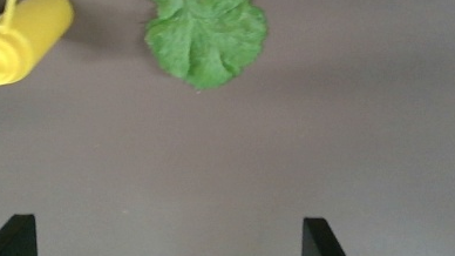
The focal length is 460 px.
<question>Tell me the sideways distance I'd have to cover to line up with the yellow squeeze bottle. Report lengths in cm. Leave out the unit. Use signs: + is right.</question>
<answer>-12.9</answer>
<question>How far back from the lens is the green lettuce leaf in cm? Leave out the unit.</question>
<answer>47.3</answer>
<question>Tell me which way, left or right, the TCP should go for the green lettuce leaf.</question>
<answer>right</answer>
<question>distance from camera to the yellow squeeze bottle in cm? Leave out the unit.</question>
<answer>32.0</answer>
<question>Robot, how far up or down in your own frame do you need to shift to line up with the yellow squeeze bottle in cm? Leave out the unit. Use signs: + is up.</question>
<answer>+5.0</answer>
